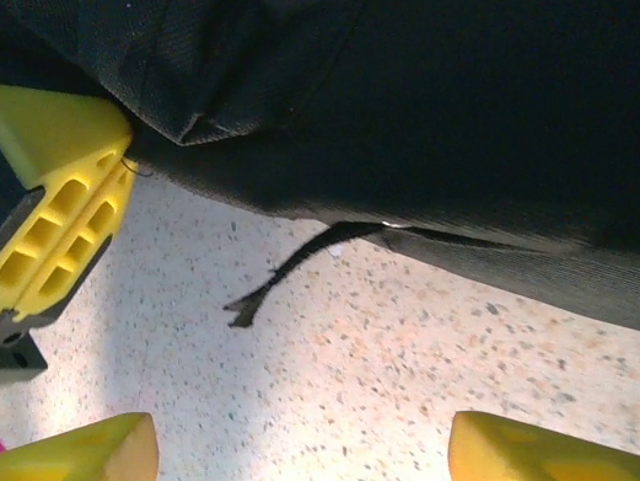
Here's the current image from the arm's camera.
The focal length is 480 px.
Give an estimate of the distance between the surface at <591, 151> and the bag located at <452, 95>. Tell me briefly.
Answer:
That's roughly 0.032 m.
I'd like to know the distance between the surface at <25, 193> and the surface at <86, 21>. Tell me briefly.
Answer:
Close to 0.046 m.
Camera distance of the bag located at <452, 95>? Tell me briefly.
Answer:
0.113 m.
